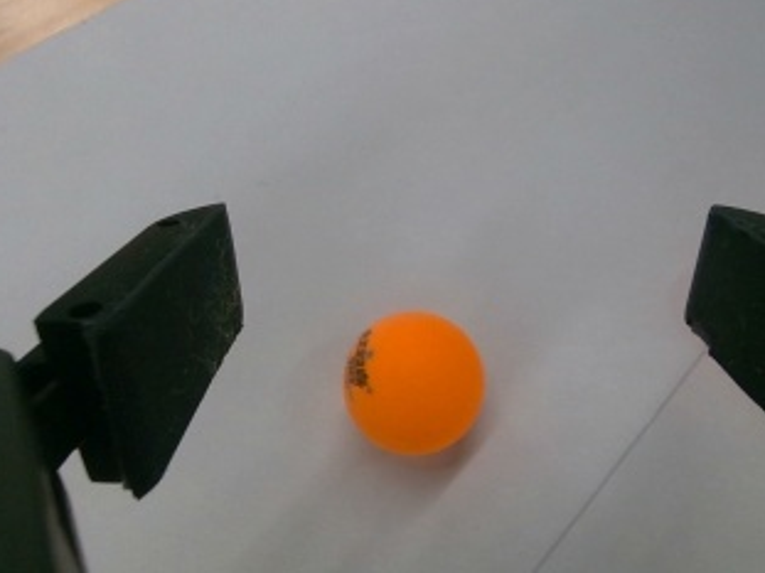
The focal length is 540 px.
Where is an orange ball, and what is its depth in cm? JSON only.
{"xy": [414, 377], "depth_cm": 13.6}
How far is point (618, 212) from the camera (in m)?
0.205
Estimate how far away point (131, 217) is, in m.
0.200
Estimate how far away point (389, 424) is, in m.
0.136
